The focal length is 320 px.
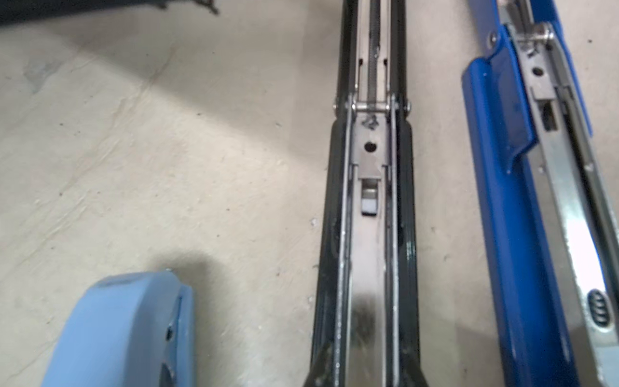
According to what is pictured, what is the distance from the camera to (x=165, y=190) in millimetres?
142

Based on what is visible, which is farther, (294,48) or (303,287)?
(294,48)

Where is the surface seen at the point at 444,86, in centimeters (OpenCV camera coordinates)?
(5.8, -4.3, 13.1)

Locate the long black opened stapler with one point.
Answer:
[370, 246]

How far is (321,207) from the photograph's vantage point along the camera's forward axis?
0.127 m

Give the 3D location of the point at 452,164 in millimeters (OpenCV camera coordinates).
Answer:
(57, -11, 122)

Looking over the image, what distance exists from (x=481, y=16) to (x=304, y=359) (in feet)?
0.448

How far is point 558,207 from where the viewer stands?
0.278 feet

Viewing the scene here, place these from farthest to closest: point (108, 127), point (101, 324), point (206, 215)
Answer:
point (108, 127), point (206, 215), point (101, 324)

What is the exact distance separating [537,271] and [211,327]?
0.112 m

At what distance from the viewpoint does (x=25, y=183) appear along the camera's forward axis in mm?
155

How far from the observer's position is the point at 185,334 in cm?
11.6

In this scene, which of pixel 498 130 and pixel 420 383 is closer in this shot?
pixel 420 383

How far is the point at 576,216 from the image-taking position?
8.3 cm

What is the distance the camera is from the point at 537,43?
0.330 feet

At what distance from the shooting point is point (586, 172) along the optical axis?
3.36 inches

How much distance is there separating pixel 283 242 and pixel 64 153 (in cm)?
10.2

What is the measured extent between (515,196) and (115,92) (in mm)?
172
